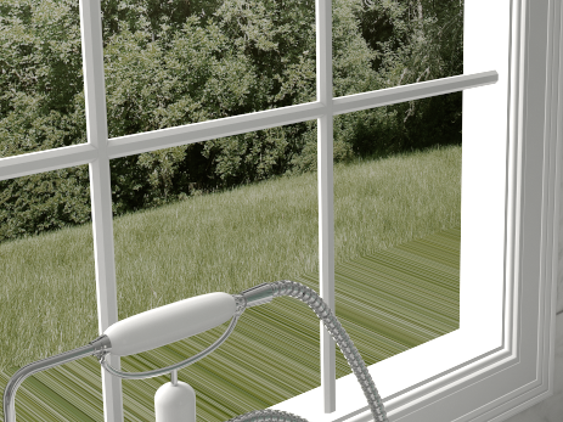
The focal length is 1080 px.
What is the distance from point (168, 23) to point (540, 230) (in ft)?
18.6

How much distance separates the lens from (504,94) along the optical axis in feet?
6.05

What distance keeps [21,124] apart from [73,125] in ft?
1.17

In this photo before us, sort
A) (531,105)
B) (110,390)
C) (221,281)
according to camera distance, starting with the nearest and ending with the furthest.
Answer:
1. (110,390)
2. (531,105)
3. (221,281)

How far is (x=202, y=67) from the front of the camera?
24.9ft

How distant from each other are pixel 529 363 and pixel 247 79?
5994 mm

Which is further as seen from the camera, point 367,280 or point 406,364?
point 367,280

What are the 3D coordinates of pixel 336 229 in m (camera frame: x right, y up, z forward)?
(0.44, -0.14, 8.75)

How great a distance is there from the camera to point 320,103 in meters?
1.61

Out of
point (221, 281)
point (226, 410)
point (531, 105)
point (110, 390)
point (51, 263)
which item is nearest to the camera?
point (110, 390)

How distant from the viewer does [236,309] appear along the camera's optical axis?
134 centimetres

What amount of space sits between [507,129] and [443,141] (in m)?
7.54

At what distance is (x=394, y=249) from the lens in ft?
30.0

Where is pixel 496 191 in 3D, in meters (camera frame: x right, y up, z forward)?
(0.38, 0.03, 1.91)

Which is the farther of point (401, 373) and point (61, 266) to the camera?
point (61, 266)

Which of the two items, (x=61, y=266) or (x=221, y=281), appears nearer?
(x=61, y=266)

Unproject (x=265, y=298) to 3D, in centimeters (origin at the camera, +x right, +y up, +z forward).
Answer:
(-2, -11, 136)

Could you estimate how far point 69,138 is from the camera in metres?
7.08

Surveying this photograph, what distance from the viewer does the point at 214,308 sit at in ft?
4.29

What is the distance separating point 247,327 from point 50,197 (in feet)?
5.41

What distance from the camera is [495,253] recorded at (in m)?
1.94

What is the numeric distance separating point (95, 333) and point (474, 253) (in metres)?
5.83

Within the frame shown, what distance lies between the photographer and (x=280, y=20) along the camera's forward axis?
7.91 metres
